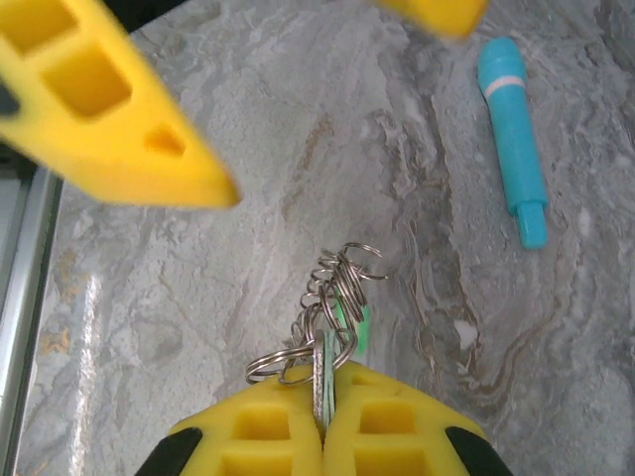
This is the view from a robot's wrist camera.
**Estimate how far the spot at pixel (x=71, y=135) lies from the spot at pixel (x=238, y=18) in the physical scene.**
Roughly 417 mm in a straight line.

**Please report how much more distance separates the camera from the spot at pixel (x=281, y=306) than from the spot at pixel (x=156, y=191).**
The spot at pixel (x=281, y=306) is farther by 208 mm.

**closer to camera: the spot at pixel (x=26, y=305) or the spot at pixel (x=238, y=18)?**
Going with the spot at pixel (x=26, y=305).

**Is the spot at pixel (x=71, y=135) farther from the camera than the spot at pixel (x=502, y=417), or is it the other way around?**
It would be the spot at pixel (x=502, y=417).

**Find the depth of the spot at pixel (x=500, y=398).**
Estimated at 272 mm.

**How far do you reckon the spot at pixel (x=502, y=417) is from the spot at pixel (x=156, y=191)?**
About 285 mm, straight-line.

